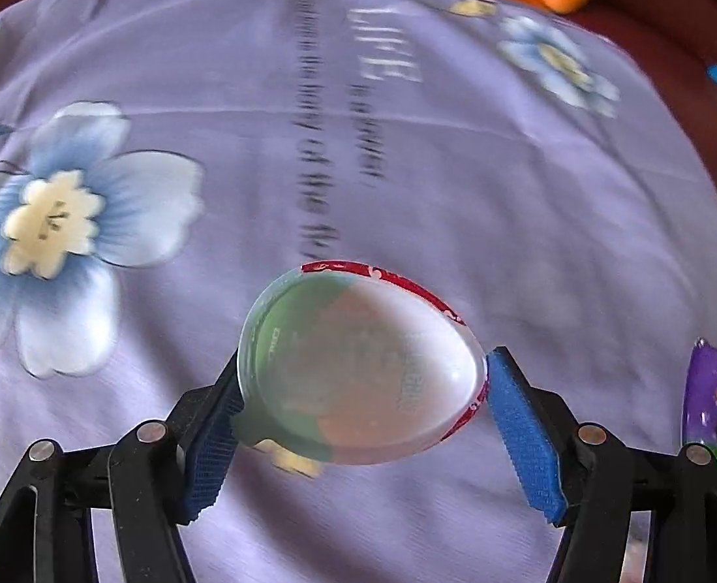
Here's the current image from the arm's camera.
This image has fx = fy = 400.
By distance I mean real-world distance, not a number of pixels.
How far is the spot at pixel [273, 559] located from the spot at pixel [413, 335]?
=> 10.5 cm.
Which is the more distant of the spot at pixel [111, 27] and the spot at pixel [509, 420]?
=> The spot at pixel [111, 27].
i need the depth for the spot at pixel [641, 227]
=> 21.8 cm.
depth of the spot at pixel [179, 563]
=> 4.5 cm.
How far away does the spot at pixel [273, 559] sit from the point where this was shot?
=> 12.8 cm.
